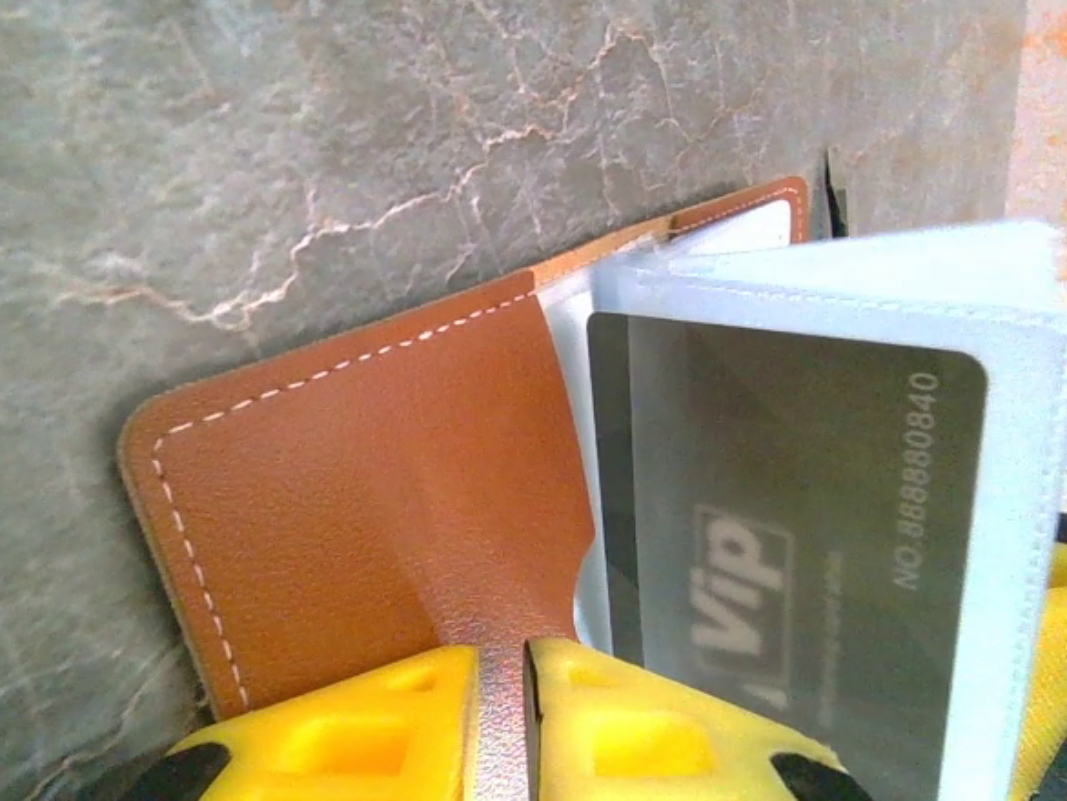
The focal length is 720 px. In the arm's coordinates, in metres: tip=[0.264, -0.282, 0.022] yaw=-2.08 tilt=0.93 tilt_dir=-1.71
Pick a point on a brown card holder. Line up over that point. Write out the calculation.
Brown card holder: pixel (357, 501)
Spot straight below the gripper: (480, 672)
Error right in the image ~ -0.016 m
Error up in the image ~ 0.027 m
Image right, in the arm's axes = (cos(yaw), sin(yaw)) = (cos(-2.08), sin(-2.08)) = (-0.487, -0.873)
Image up, in the arm's axes = (-sin(yaw), cos(yaw)) = (0.873, -0.487)
Move = error right * image right + error up * image up = -0.016 * (-0.487, -0.873) + 0.027 * (0.873, -0.487) = (0.031, 0.001) m
Goal = tip + move = (0.264, -0.282) + (0.031, 0.001) = (0.295, -0.281) m
Length of the move = sqrt(0.031**2 + 0.001**2) = 0.031 m
Lined up already (within 0.02 m)? 0.031 >= 0.02, so no
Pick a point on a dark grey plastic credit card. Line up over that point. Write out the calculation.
Dark grey plastic credit card: pixel (787, 476)
Spot straight below the gripper: (480, 672)
Error right in the image ~ 0.027 m
Error up in the image ~ 0.026 m
Image right, in the arm's axes = (cos(yaw), sin(yaw)) = (cos(-2.08), sin(-2.08)) = (-0.487, -0.873)
Image up, in the arm's axes = (-sin(yaw), cos(yaw)) = (0.873, -0.487)
Move = error right * image right + error up * image up = 0.027 * (-0.487, -0.873) + 0.026 * (0.873, -0.487) = (0.010, -0.036) m
Goal = tip + move = (0.264, -0.282) + (0.010, -0.036) = (0.274, -0.318) m
Length of the move = sqrt(0.010**2 + (-0.036)**2) = 0.037 m
Lined up already (within 0.02 m)? 0.037 >= 0.02, so no
